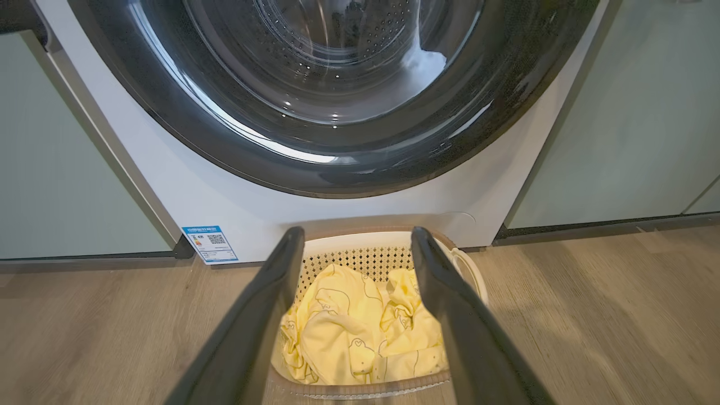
The surface at (522, 66) is how far from the dark plinth @ (590, 229)?
[A] 52.1 cm
[B] 30.8 cm
[C] 18.2 cm
Answer: A
Could you check which is nearer to the camera, the surface at (457, 319) or the dark plinth @ (590, 229)?
[A] the dark plinth @ (590, 229)
[B] the surface at (457, 319)
Answer: B
Is the surface at (634, 89) more remote from the camera than the surface at (417, 31)?
[A] Yes
[B] No
Answer: A
For my depth test, please say which of the surface at (594, 147) and the surface at (428, 103) is the farther object.
[A] the surface at (428, 103)
[B] the surface at (594, 147)
Answer: B
